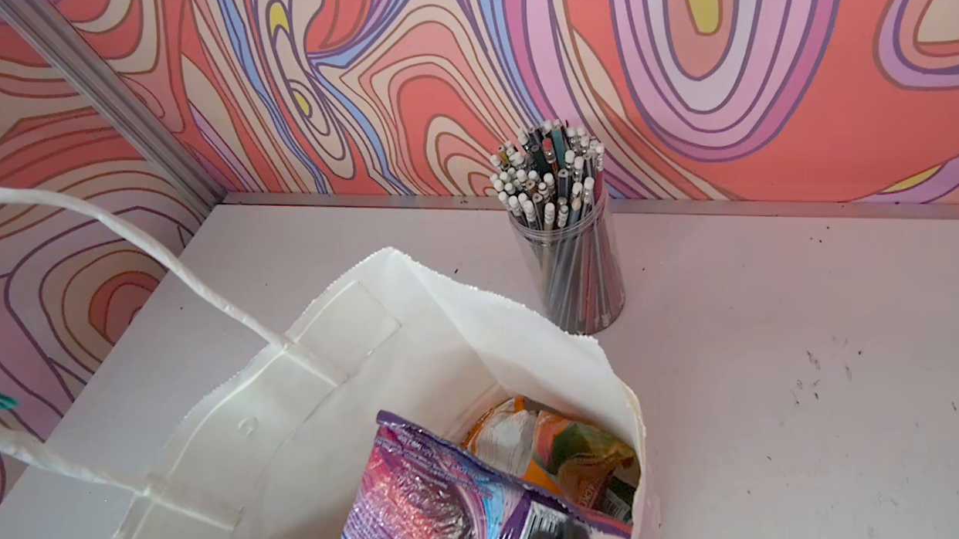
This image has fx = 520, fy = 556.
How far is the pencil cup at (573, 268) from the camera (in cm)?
48.2
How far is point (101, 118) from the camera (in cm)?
68.9
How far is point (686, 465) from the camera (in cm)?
42.2
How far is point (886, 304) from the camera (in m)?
0.461
